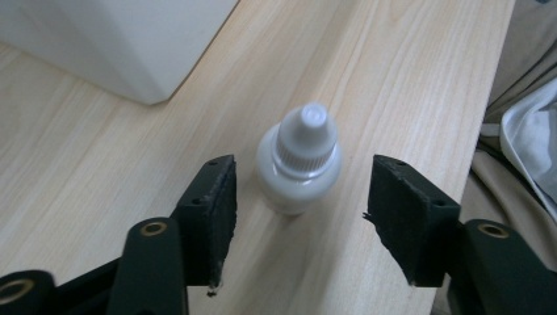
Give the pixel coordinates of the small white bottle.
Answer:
[300, 163]

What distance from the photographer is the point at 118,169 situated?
14.7 centimetres

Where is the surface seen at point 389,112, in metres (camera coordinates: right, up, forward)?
(0.063, 0.026, 0.162)

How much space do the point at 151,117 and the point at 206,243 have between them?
110mm

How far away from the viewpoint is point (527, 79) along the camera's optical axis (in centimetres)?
27.4

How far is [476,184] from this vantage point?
24.7cm

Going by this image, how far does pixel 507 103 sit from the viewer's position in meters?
0.27

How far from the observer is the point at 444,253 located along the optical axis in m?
0.07

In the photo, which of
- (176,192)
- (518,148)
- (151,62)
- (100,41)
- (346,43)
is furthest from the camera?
(518,148)

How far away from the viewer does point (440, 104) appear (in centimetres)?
16.7

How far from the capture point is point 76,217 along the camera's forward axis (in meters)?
0.14

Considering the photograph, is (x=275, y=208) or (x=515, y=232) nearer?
(x=515, y=232)

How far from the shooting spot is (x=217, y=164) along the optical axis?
0.09 m

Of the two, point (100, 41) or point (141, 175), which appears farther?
point (141, 175)

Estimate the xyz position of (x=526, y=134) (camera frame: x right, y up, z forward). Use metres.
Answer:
(0.208, 0.020, 0.238)

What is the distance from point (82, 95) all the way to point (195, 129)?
6.8cm

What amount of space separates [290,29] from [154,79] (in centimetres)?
9.0

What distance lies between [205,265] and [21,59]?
0.595 ft
